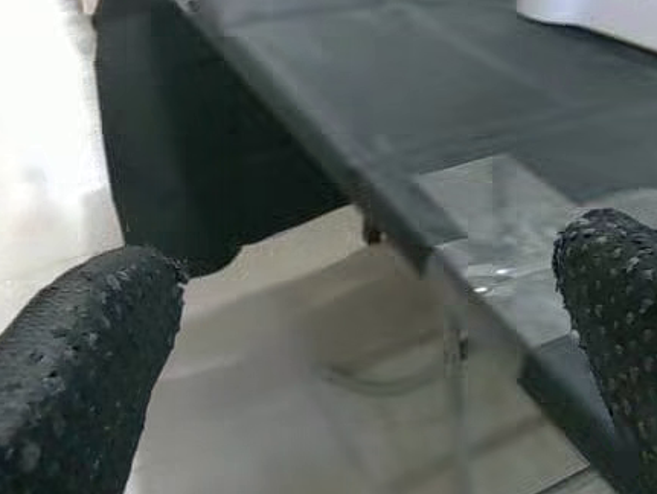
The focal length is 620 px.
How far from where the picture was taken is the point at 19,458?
0.198 feet

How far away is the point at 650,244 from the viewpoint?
0.09 metres

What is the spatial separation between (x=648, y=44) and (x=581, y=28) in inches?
2.10

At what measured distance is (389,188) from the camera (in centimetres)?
29.6

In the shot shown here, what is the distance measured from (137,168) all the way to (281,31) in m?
0.49

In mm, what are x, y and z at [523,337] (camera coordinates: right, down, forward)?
(69, 32, 221)

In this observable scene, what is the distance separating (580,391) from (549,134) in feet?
0.57

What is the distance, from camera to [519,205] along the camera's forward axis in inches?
11.06

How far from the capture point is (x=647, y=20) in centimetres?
42.3

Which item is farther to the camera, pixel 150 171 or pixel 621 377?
pixel 150 171

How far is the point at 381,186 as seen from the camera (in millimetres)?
298

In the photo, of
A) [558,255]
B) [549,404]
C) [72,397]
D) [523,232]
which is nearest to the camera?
[72,397]

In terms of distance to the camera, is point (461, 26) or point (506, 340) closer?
point (506, 340)

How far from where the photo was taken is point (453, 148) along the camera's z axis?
0.32 m

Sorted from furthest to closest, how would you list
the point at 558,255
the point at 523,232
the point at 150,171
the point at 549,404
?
the point at 150,171
the point at 523,232
the point at 549,404
the point at 558,255

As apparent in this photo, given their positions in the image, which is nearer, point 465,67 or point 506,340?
point 506,340

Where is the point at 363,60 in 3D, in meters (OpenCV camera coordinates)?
(0.025, -0.126, 0.411)

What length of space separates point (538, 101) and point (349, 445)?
2.407 ft

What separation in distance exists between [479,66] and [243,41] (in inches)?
6.69

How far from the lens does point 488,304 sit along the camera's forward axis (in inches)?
9.26

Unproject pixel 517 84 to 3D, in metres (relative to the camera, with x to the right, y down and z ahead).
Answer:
(0.120, -0.103, 0.383)

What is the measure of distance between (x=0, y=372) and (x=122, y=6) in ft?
2.61

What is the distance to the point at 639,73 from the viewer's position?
398 millimetres
